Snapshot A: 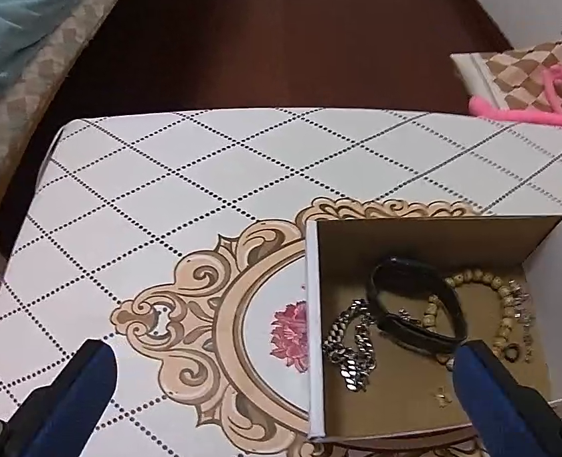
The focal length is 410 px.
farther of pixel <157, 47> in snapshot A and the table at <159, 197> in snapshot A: pixel <157, 47> in snapshot A
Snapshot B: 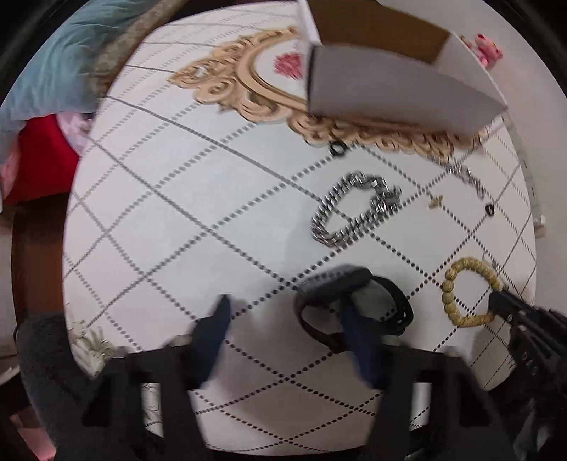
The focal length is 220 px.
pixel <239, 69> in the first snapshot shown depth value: 1.141 m
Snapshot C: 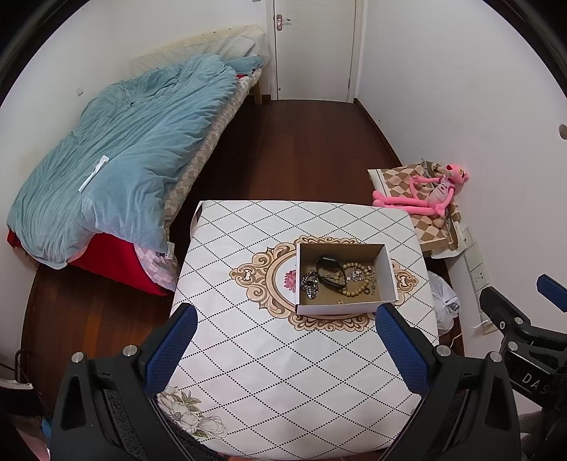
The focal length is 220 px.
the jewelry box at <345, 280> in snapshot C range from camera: 0.411 m
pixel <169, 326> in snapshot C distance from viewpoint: 0.084 m
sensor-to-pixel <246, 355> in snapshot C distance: 0.355 m
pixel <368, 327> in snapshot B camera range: 0.087 m
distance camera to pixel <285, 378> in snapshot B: 0.129 m
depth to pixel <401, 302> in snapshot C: 0.401 m
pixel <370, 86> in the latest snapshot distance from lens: 1.546 m
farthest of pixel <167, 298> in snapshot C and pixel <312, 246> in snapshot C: pixel <167, 298> in snapshot C
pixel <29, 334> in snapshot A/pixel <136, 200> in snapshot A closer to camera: pixel <29, 334> in snapshot A
